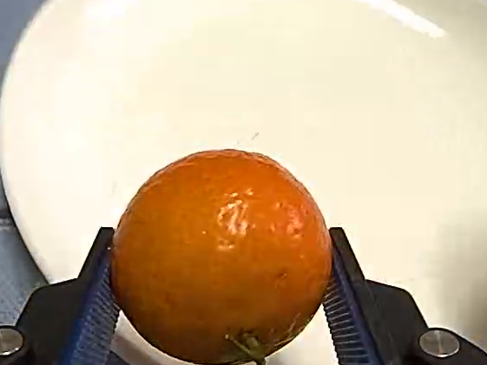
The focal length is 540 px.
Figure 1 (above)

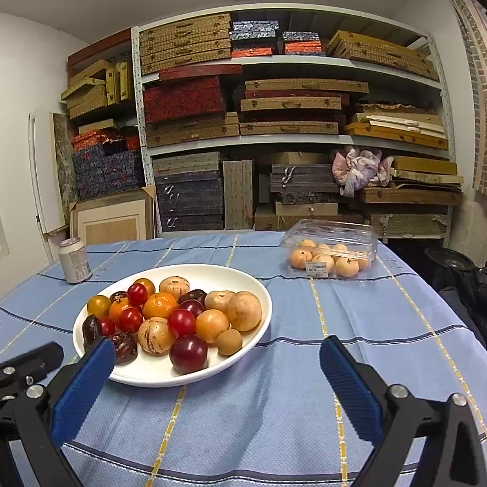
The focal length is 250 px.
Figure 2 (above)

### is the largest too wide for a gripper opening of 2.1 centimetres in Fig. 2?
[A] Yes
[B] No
[A]

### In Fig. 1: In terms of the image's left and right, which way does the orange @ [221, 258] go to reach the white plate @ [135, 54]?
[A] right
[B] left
[B]

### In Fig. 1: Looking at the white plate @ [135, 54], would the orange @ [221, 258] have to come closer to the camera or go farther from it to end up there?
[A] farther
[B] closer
[A]

